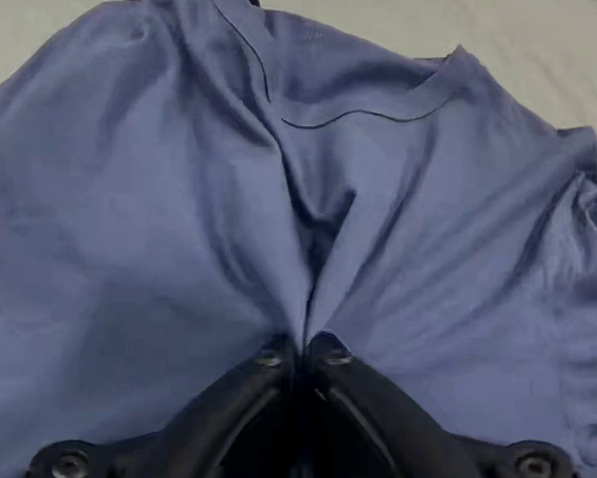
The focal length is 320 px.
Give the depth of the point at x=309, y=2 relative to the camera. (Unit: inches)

8.5 inches

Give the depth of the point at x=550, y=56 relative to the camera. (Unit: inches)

9.0 inches

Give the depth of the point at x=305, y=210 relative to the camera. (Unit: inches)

6.4 inches

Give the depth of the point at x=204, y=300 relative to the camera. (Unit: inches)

5.9 inches

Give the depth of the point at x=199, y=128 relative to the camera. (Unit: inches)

6.7 inches

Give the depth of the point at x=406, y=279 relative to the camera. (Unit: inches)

6.3 inches

